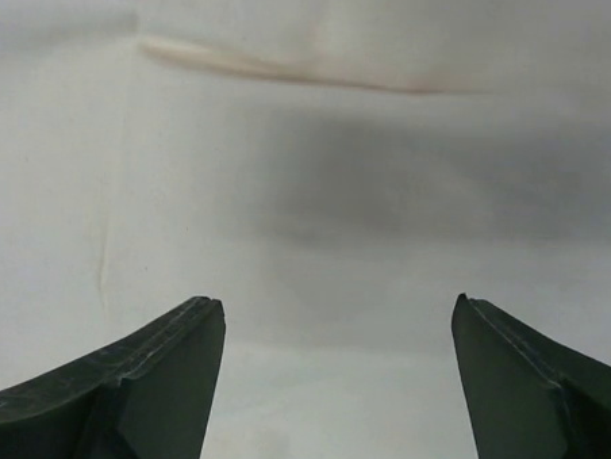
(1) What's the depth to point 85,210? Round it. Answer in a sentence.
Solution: Point 85,210 appears at a camera distance of 8 inches.
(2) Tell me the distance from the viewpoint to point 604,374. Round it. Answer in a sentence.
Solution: The depth of point 604,374 is 3 inches.
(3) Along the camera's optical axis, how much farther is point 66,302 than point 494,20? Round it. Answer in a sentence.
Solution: The camera's distance to point 66,302 is greater than its distance to point 494,20 by 3 inches.
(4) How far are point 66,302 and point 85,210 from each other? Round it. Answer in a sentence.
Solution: Going straight from point 66,302 to point 85,210 covers 2 inches.
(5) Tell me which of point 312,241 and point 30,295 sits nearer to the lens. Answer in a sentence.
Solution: In the depth comparison of point 312,241 and point 30,295, the closer one is point 312,241.
